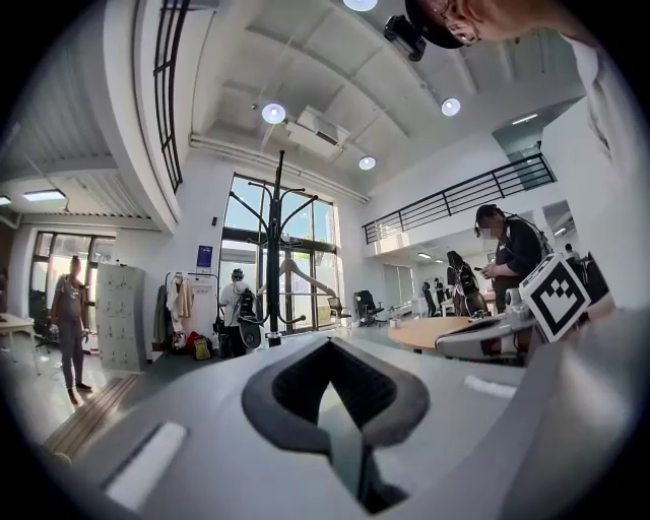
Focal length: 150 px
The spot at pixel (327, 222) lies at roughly 554 centimeters from the camera.
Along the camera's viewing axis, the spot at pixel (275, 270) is 62 centimeters out.
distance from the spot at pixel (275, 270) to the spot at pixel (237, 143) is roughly 495 centimeters
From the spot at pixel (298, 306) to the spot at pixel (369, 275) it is 299 centimeters.
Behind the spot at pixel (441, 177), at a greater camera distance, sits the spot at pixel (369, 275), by 212 centimeters.
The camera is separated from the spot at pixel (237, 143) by 338 centimeters.
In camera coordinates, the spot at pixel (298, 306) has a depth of 424 centimeters.
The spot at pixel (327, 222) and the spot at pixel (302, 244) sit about 147 centimeters from each other.
